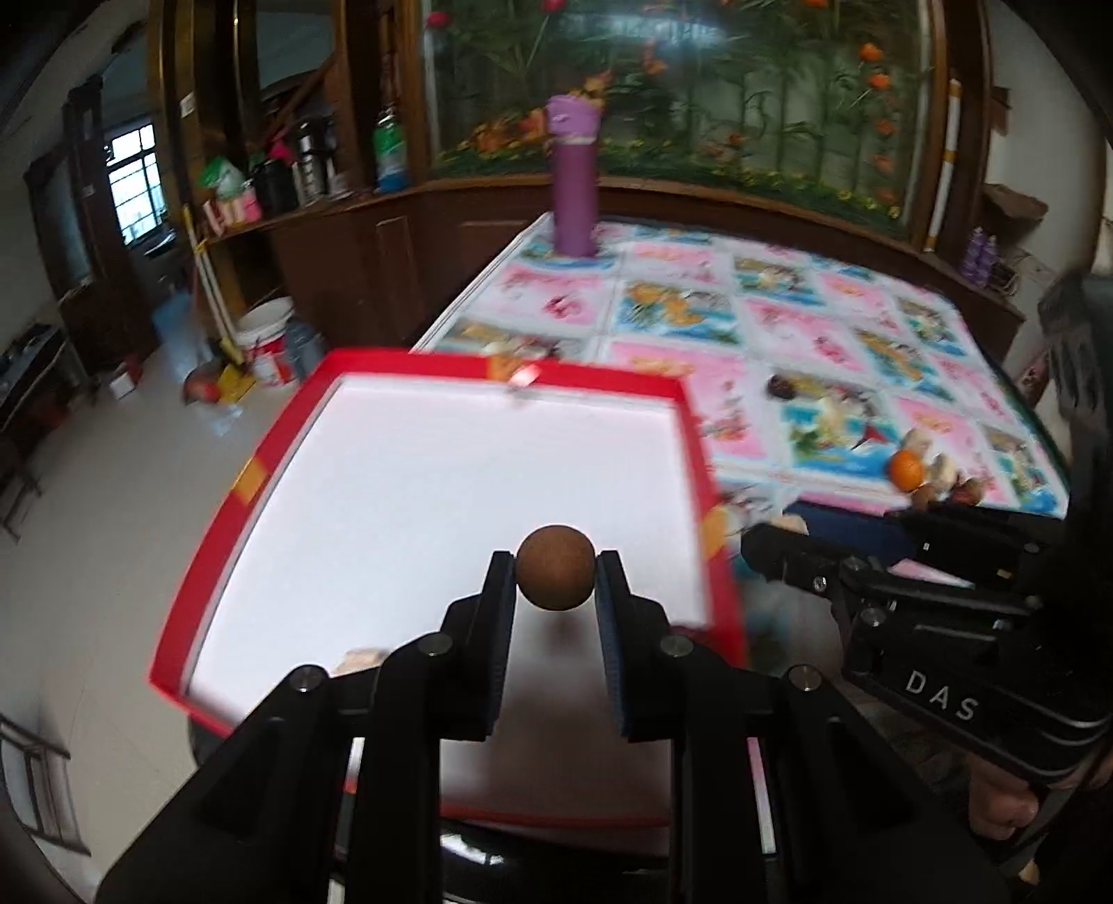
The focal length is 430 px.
**Question:** Poking the orange at (906, 469) so it moves toward the image's vertical centre line: right or left side?
**Answer:** right

**Question:** To stretch a string straight from the camera to one object, which needs the shorter string, the orange at (906, 469) or the brown round fruit at (555, 567)?
**Answer:** the brown round fruit

**Question:** To tow the orange at (906, 469) closer to the centre of the photo, which side of it should the rope be tied to, right or left?
**Answer:** left

**Question:** Would the dark fruit at (781, 386) need a longer hook than the brown round fruit at (555, 567) to pull it in to the camera?
**Answer:** yes

**Question:** After mirroring the image left-to-right, would the brown round fruit at (555, 567) sit to the left or right of the dark fruit at (781, 386)?
**Answer:** right

